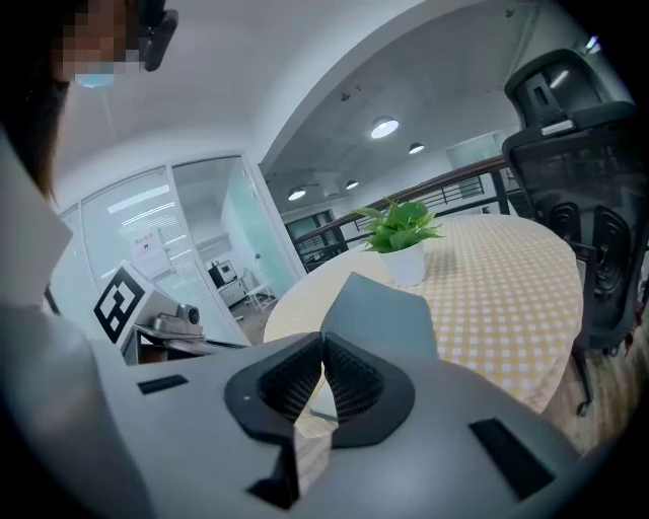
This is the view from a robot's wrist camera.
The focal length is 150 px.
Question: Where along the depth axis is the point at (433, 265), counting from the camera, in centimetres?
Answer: 35.6 centimetres.

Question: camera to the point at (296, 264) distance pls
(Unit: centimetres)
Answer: 201.5 centimetres.

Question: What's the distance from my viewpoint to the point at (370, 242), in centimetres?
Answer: 34.0 centimetres.

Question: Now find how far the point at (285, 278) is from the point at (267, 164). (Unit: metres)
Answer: 1.658 metres.

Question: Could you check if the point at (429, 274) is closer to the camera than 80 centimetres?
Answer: Yes.

